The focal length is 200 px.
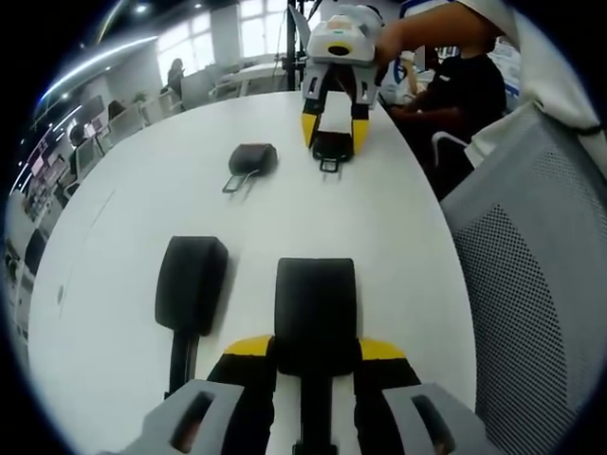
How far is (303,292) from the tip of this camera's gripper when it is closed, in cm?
2.9

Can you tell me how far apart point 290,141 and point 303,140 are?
0.020 metres

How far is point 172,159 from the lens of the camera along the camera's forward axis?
0.890 feet

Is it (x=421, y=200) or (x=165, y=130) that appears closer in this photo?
(x=421, y=200)

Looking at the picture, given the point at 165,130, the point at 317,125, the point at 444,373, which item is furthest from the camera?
the point at 165,130

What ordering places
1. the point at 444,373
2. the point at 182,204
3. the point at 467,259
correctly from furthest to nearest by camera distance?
the point at 182,204, the point at 467,259, the point at 444,373

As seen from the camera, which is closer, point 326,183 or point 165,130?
point 326,183

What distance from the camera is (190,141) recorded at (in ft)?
1.011

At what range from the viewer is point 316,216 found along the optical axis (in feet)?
0.611

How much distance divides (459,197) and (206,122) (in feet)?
1.683

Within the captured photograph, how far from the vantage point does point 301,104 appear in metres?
0.393

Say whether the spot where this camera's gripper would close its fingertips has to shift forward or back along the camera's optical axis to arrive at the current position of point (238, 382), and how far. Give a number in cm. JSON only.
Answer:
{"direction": "back", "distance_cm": 5.4}

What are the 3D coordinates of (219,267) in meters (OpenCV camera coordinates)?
(-0.070, 0.020, 0.140)

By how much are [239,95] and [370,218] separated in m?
2.512

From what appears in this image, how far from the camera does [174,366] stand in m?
0.100

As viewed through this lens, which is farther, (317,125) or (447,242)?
(317,125)

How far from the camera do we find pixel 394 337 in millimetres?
123

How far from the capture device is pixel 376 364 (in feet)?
0.252

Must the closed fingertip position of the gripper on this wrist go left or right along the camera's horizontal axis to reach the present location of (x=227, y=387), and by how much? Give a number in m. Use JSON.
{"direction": "left", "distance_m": 0.036}

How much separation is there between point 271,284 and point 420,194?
7.48 inches

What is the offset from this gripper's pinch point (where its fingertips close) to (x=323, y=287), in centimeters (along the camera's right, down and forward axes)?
(0.4, -3.0, 0.5)

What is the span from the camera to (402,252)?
0.537ft

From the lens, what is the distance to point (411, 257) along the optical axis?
16.1 cm

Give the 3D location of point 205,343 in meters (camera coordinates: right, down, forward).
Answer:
(-0.078, 0.075, 0.118)

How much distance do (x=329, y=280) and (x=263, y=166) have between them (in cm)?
15.9

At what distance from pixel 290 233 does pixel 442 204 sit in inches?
7.15

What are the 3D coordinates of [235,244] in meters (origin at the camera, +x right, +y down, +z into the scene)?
(-0.067, 0.002, 0.168)
